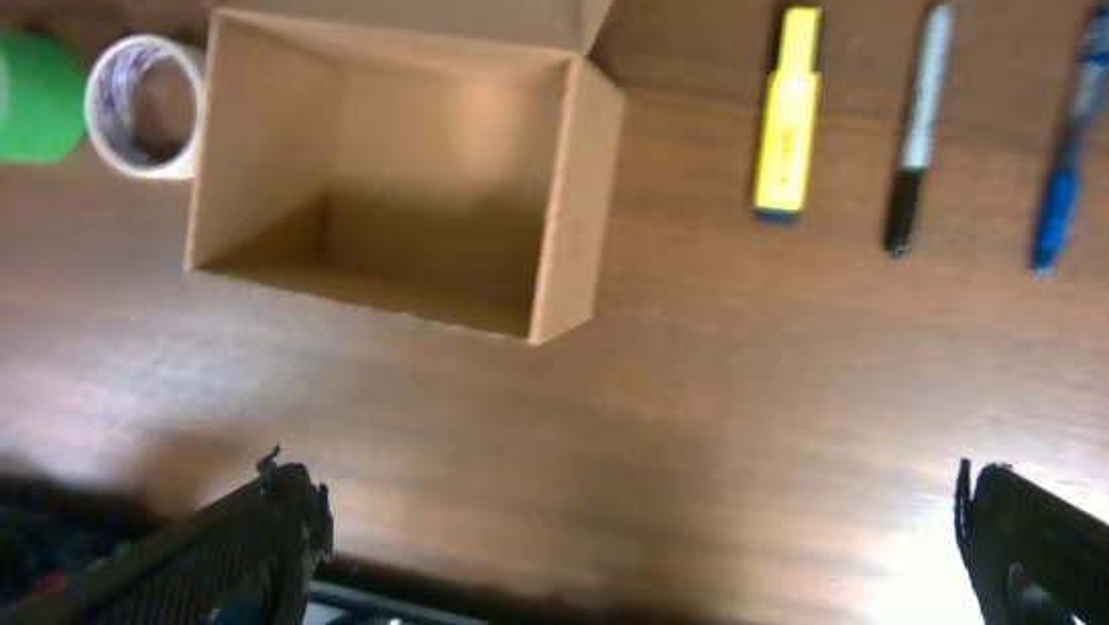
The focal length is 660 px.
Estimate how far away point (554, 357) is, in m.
0.410
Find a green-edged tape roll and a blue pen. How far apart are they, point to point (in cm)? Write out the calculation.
Green-edged tape roll: at (43, 78), depth ≈ 43.1 cm
Blue pen: at (1101, 47), depth ≈ 34.0 cm
Gap across the image ≈ 63.3 cm
Depth gap = 43.1 − 34.0 = 9.1 cm
Total distance = √(gap across the image² + depth gap²) = √(63.3² + 9.1²) = 64.0 cm
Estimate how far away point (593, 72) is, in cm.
31.5
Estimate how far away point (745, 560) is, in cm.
39.7
